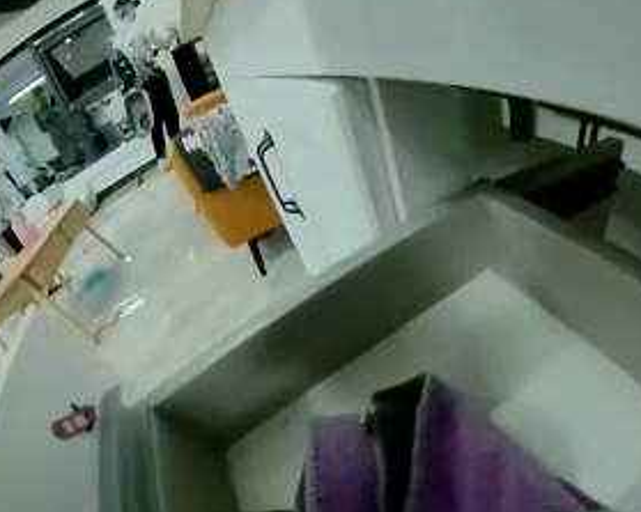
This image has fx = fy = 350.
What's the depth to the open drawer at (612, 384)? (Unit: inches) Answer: Depth: 4.5 in.
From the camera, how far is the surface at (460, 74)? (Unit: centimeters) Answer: Roughly 8.2 cm from the viewpoint.
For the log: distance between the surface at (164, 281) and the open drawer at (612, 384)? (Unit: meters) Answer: Straight line: 1.807 m.
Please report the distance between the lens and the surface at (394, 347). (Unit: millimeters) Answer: 187 mm or so.
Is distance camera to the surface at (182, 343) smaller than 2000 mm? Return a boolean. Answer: True
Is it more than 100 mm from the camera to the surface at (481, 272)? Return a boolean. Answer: True
